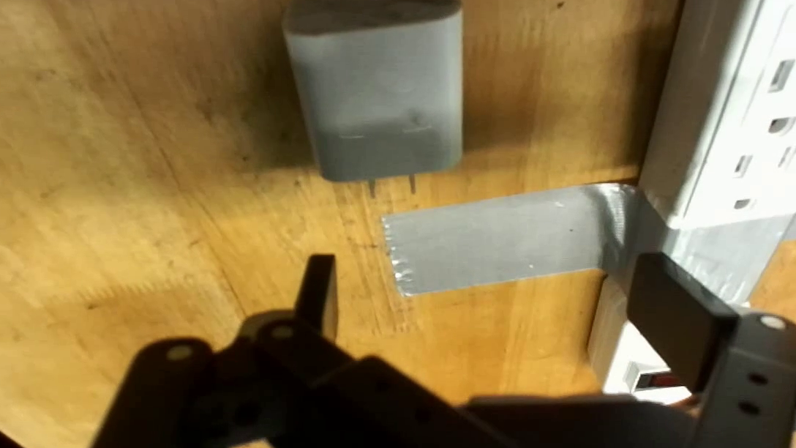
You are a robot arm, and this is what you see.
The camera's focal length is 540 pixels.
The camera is 149 mm above the work surface.
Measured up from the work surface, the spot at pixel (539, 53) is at 0 mm.
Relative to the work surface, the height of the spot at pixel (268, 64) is 0 mm.
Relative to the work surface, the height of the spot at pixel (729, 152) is 27 mm.
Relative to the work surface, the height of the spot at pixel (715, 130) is 27 mm.
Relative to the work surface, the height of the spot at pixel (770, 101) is 27 mm.
